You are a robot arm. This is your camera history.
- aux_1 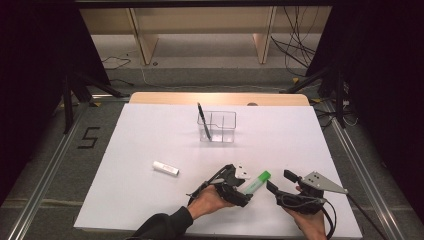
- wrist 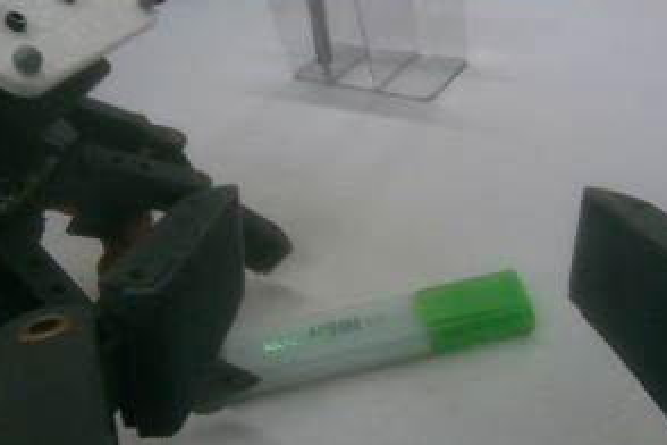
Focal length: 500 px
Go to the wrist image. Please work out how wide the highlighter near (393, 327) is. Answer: Roughly 2.3 cm.
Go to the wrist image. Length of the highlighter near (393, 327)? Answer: Roughly 10.8 cm.
